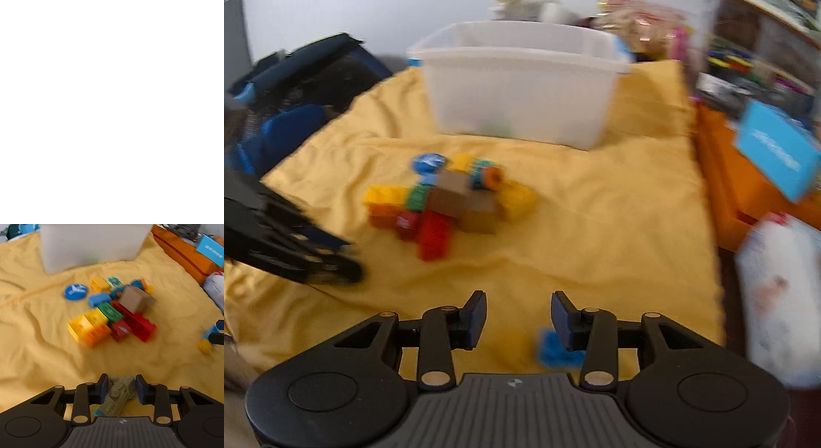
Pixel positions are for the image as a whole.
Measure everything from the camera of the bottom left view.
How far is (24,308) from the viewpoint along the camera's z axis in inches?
7.39

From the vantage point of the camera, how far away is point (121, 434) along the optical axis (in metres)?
0.05

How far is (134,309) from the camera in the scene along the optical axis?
18.9 centimetres

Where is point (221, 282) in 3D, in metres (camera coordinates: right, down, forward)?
(0.315, -0.166, 0.298)

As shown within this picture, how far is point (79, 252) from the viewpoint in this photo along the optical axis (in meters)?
0.24

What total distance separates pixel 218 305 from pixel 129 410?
402 mm

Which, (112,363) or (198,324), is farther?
(198,324)

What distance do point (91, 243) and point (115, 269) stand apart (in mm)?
83

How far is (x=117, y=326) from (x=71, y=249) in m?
0.18

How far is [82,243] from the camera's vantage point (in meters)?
0.23

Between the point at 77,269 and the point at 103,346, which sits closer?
the point at 103,346

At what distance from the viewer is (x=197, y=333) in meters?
0.23

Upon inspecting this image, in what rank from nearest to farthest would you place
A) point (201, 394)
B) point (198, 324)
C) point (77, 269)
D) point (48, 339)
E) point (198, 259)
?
point (201, 394) → point (48, 339) → point (198, 324) → point (77, 269) → point (198, 259)

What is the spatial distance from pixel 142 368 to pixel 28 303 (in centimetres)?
20.4

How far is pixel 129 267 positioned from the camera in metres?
0.30

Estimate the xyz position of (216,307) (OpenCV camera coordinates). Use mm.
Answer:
(275, -82, 295)

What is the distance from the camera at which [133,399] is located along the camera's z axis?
151 mm
